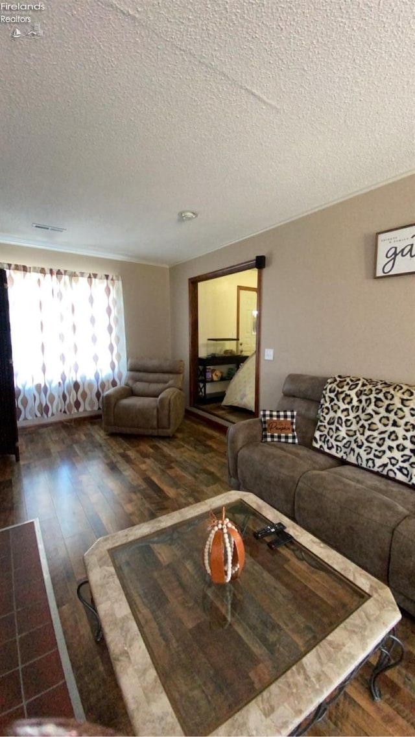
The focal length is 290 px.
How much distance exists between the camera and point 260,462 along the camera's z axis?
2.05 meters

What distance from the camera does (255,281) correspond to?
18.4ft

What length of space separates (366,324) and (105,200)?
237 centimetres

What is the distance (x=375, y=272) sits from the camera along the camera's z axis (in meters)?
2.18

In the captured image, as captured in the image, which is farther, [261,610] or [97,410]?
[97,410]

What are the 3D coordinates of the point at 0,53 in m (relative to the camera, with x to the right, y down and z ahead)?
(-0.78, -1.19, 1.09)

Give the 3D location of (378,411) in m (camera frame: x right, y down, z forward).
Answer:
(1.13, 0.28, 1.91)

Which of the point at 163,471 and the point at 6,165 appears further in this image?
the point at 163,471

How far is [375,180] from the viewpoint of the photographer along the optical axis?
2.08 meters

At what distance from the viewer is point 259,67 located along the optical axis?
3.81ft

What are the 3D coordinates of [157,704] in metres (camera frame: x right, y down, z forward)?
(-0.12, 0.82, 0.71)

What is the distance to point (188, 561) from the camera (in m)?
1.18

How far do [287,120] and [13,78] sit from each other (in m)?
1.25

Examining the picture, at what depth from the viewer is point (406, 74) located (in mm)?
1189

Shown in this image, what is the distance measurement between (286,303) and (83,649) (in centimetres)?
283

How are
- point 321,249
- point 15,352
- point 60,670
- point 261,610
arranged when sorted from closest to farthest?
1. point 261,610
2. point 60,670
3. point 321,249
4. point 15,352

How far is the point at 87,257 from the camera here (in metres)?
4.09

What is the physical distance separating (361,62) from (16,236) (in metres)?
3.75

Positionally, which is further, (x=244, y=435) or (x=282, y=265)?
(x=282, y=265)

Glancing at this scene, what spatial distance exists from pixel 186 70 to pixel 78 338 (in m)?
3.43

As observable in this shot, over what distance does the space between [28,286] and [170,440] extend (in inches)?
104

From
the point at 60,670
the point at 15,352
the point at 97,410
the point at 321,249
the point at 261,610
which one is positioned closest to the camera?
the point at 261,610

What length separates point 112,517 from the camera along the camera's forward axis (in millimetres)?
2064
